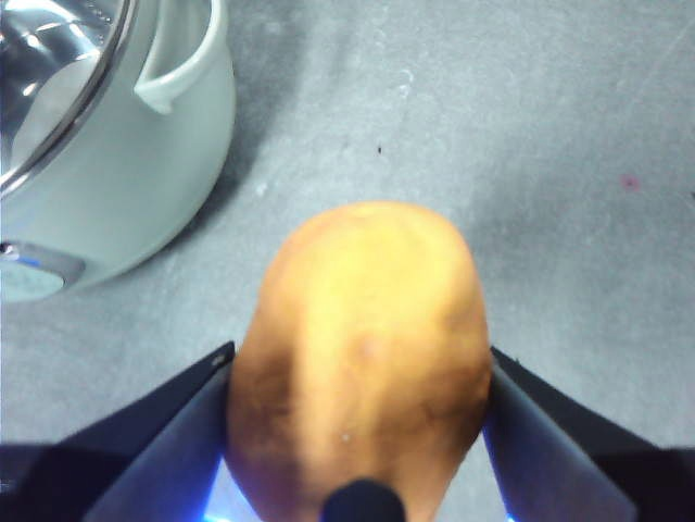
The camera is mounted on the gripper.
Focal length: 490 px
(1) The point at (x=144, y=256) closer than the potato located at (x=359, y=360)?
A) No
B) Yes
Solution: A)
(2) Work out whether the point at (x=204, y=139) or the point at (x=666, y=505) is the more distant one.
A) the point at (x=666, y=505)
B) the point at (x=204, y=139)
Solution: B)
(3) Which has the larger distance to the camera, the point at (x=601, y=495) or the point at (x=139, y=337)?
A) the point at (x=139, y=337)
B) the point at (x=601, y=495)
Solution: A)
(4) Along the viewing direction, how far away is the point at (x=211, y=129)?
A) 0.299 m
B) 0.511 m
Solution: A)
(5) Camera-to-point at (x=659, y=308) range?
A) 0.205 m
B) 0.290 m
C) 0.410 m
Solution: B)
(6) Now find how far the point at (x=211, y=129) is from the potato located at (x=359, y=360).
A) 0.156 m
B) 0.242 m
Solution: B)
